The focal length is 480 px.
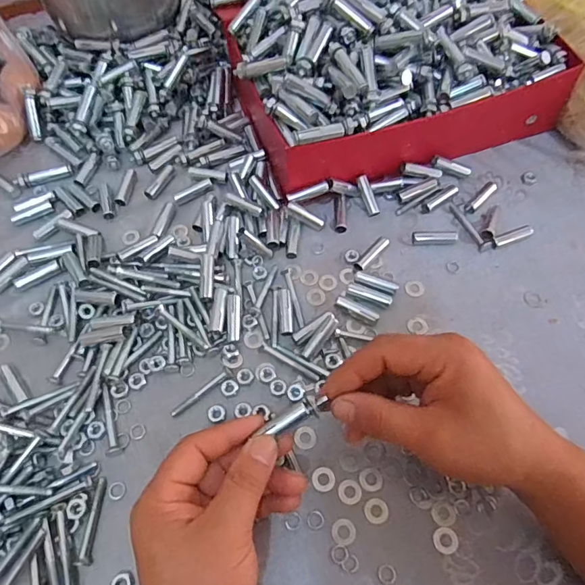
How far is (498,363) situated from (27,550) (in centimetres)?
37.1

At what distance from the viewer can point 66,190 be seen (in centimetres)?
46.8

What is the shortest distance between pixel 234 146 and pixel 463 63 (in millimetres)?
232

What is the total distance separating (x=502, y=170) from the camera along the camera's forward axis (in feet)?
1.582

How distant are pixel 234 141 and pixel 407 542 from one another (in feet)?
1.301

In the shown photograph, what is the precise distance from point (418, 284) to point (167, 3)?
0.423 metres

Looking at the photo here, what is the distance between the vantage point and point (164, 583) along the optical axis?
9.54 inches

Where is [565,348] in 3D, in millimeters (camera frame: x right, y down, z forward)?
(225, 46, 393)

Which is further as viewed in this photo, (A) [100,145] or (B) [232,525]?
(A) [100,145]

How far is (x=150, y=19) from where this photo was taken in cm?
53.8

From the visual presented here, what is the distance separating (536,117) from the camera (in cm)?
47.4

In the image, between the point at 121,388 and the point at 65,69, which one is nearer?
the point at 121,388

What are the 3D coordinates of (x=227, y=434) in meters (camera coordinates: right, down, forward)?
(-0.040, 0.088, 0.297)

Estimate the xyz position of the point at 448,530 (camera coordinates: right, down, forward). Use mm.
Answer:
(108, 165, 330)

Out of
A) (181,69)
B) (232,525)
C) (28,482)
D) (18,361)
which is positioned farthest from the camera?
(181,69)

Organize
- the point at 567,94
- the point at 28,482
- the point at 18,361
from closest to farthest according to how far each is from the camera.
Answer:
the point at 28,482
the point at 18,361
the point at 567,94

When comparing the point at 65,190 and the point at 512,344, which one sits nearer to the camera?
the point at 512,344

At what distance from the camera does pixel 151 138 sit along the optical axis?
49.7 centimetres

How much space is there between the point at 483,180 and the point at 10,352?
46.2 cm

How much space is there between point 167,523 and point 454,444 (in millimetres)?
162

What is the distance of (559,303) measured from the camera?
412 mm

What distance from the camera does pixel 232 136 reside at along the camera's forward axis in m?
0.496

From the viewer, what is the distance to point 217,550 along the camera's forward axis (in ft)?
0.804
